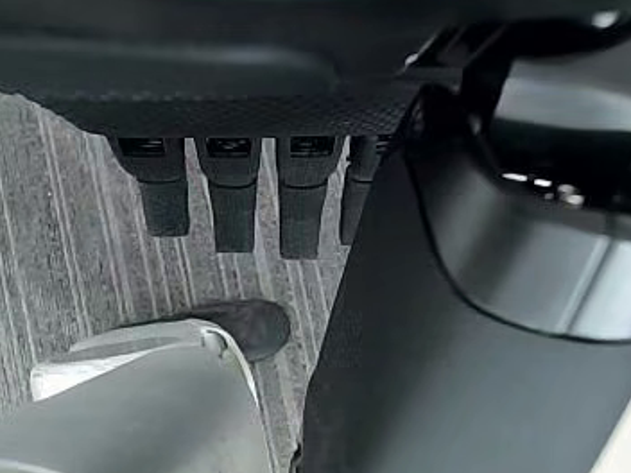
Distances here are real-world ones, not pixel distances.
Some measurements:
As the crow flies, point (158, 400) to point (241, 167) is 64 mm.
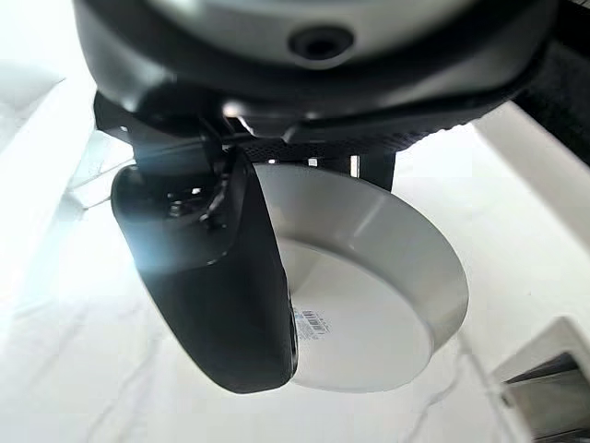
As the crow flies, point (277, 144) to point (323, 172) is 36 mm.
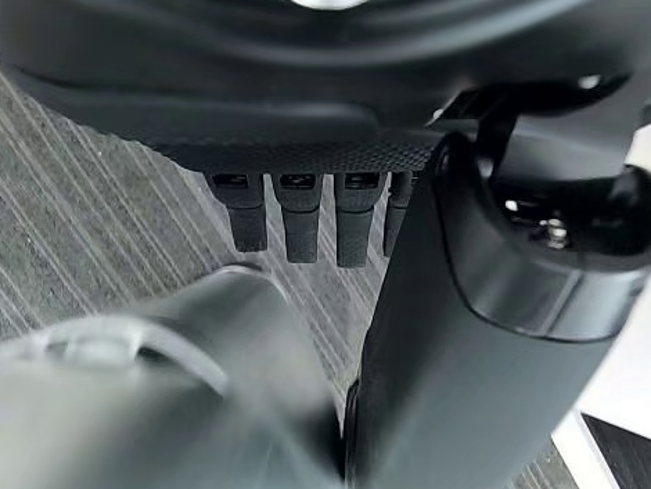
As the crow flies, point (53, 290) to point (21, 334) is 64 mm.
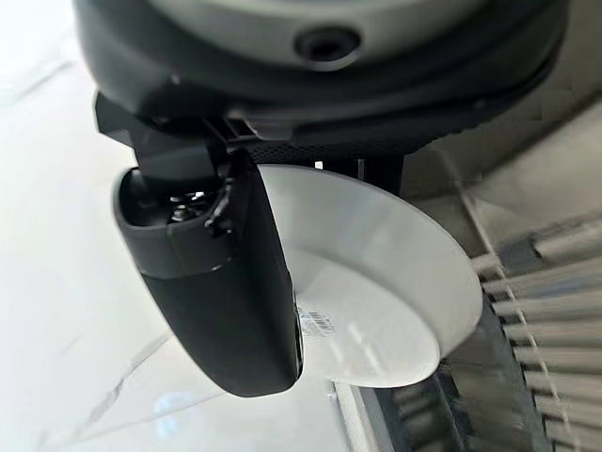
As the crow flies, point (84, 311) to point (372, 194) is 426 mm.
